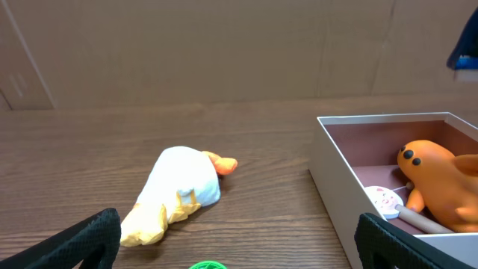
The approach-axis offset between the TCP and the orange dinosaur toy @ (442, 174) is sixteen centimetres.
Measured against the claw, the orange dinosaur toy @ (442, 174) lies right.
